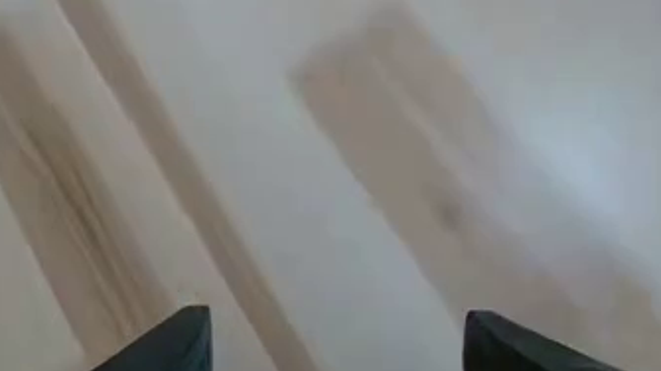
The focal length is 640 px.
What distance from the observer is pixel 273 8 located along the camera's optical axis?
0.188 metres

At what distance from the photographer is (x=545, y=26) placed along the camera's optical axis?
17.5cm

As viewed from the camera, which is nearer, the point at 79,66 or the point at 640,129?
the point at 640,129

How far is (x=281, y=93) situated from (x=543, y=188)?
0.241ft

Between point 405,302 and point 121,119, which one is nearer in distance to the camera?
point 405,302

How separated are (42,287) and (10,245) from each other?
0.017 metres

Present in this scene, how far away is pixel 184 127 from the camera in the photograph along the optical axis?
18.1 centimetres

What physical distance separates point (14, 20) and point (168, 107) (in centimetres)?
6.4

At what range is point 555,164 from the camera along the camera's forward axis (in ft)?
0.539

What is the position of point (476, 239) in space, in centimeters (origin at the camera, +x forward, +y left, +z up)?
(16.2, -3.6, -1.4)

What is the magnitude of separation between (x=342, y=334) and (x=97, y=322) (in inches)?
2.64

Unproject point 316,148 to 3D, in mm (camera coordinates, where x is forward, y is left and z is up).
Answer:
(174, 4, 10)

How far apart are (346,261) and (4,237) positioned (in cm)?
10.0

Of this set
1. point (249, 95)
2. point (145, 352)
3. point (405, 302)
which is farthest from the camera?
point (249, 95)

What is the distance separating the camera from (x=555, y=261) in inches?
6.21

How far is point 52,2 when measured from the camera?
0.655 ft

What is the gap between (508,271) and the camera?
158 mm

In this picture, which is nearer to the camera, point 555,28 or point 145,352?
point 145,352

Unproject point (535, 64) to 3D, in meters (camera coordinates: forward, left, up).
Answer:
(0.172, -0.053, 0.031)

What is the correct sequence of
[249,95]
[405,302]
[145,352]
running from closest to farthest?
[145,352] < [405,302] < [249,95]

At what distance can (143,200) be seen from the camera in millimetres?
177

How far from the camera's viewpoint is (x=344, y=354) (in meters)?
0.158

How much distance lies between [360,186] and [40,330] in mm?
97
